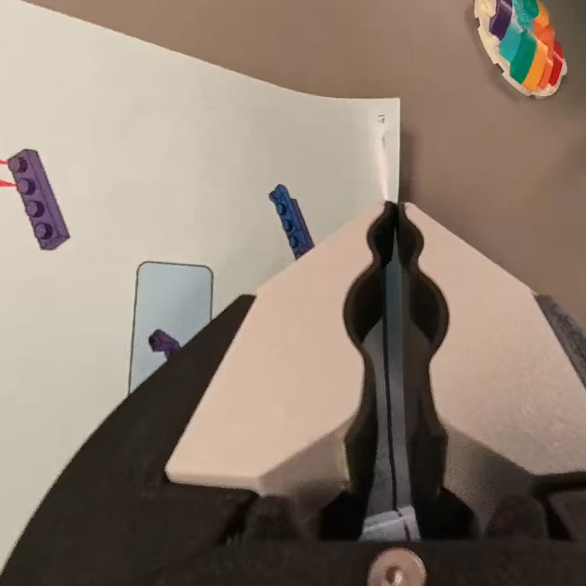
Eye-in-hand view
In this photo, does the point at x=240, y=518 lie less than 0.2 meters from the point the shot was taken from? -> Yes.
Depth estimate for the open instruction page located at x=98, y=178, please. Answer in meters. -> 0.123
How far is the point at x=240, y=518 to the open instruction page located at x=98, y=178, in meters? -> 0.088
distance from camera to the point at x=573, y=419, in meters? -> 0.066
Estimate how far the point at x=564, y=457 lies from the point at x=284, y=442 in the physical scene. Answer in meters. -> 0.040
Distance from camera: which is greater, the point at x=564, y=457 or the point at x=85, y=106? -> point at x=85, y=106
